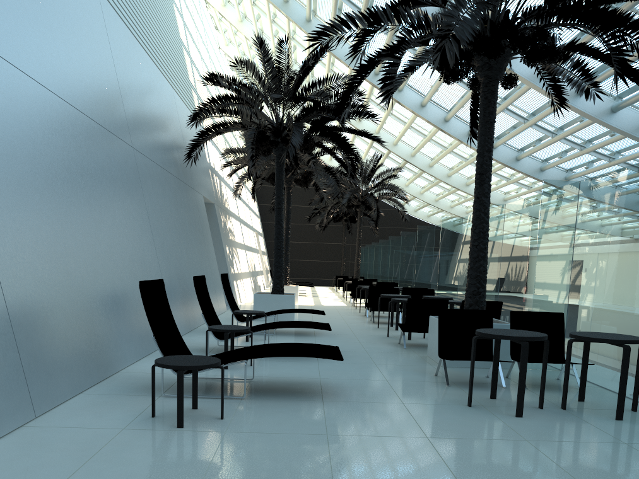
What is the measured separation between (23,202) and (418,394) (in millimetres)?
4369

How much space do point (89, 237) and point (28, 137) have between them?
4.42ft

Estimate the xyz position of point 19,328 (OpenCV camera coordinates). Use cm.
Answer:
(-253, 74, 457)

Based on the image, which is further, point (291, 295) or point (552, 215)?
point (291, 295)

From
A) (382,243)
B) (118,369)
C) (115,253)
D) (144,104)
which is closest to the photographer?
(118,369)

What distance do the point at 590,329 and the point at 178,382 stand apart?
5391mm

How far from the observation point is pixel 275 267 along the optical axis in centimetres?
1385

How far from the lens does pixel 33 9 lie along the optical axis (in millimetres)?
6730

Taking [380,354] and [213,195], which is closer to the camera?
[380,354]

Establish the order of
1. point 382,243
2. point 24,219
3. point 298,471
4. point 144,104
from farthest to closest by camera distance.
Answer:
point 382,243 > point 144,104 > point 24,219 > point 298,471

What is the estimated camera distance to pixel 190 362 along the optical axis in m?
4.52

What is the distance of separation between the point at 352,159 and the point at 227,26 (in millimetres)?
18766

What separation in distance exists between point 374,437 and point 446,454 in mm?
617

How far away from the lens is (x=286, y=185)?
65.0ft

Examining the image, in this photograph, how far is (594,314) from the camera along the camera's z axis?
6.99 meters

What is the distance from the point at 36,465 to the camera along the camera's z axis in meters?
3.38

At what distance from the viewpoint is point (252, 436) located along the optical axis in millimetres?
4148

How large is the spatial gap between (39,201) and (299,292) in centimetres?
2348

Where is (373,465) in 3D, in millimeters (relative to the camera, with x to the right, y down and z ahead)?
(372, 1548, 3595)

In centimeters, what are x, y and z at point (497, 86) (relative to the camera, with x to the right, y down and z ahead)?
(254, -214, 838)

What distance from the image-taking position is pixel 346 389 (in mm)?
5981

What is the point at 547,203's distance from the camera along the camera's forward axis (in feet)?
25.5
